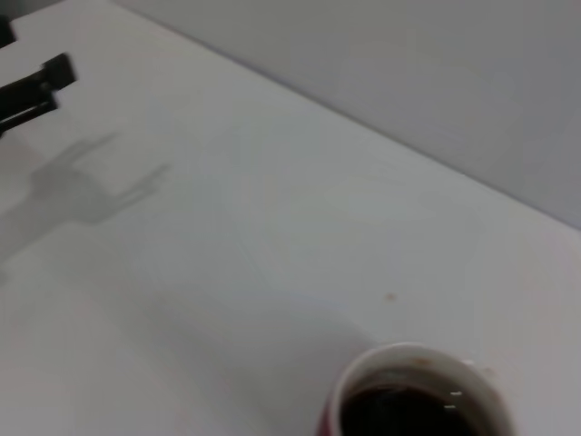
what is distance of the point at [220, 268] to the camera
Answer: 395 mm
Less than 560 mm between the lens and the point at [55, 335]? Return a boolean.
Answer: True
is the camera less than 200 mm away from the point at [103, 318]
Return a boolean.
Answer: False
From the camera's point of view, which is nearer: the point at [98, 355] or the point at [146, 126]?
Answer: The point at [98, 355]
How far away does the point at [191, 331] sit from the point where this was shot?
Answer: 359 mm
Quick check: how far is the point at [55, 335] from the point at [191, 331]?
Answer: 86 mm
